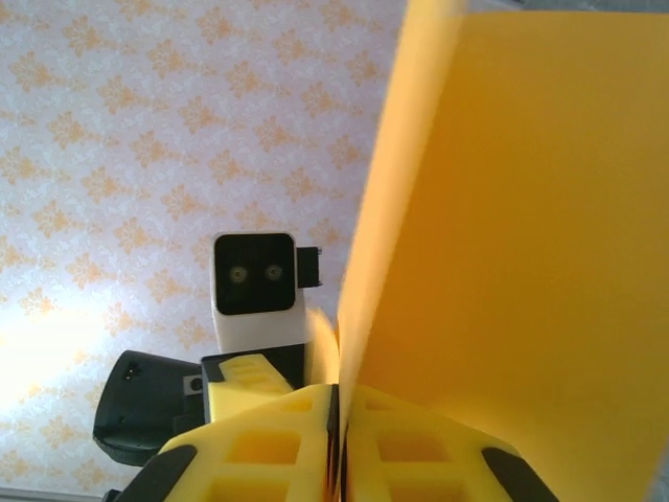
Query: How far off is pixel <43, 195> from whoever took this picture (inches)? Format: JSON
Result: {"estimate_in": 25.1}
Query: What's the range from the camera to pixel <271, 218> (inches)? Format: JSON
Result: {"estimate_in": 27.0}
Query: Is pixel <198, 58> further away from the camera than pixel <484, 451>? Format: JSON
Result: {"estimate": true}
